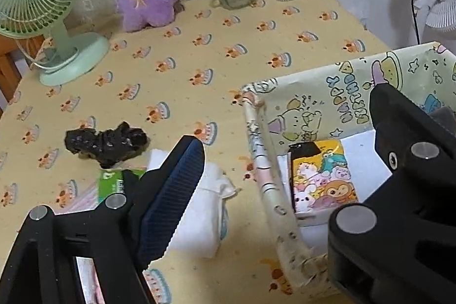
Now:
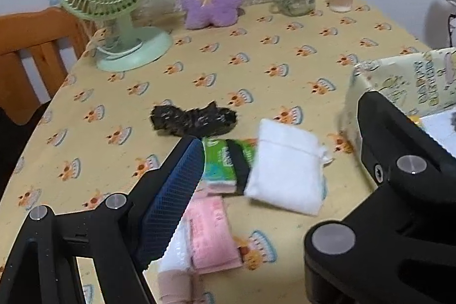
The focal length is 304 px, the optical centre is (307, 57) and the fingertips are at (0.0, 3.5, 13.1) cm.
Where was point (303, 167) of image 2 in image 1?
[195, 205]
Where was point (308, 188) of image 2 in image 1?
[200, 230]
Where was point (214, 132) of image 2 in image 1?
[124, 156]
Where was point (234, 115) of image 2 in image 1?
[145, 136]
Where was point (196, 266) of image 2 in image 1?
[100, 301]
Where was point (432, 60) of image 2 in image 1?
[353, 72]
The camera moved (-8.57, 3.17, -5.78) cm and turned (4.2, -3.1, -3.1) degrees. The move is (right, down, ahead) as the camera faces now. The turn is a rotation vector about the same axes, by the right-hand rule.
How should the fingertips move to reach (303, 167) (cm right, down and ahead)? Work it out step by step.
In image 1: (195, 205)
Lens distortion: too large to triangulate
Estimated depth ≈ 27.0 cm
Right of the camera ≈ -0.3 cm
Down from the camera ≈ 10.2 cm
Offset = (right, down, depth) - fingertips = (-0.3, 10.2, 27.0) - (0.0, 3.5, 13.1) = (-0.3, 6.7, 13.9) cm
Would closing now pinch that exact spot? no
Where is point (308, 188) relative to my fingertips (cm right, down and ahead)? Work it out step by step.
In image 1: (200, 230)
Lens distortion: too large to triangulate
Estimated depth ≈ 25.4 cm
Right of the camera ≈ 0.1 cm
Down from the camera ≈ 11.7 cm
Offset = (right, down, depth) - fingertips = (0.1, 11.7, 25.4) - (0.0, 3.5, 13.1) = (0.1, 8.2, 12.3) cm
Would closing now pinch that exact spot? no
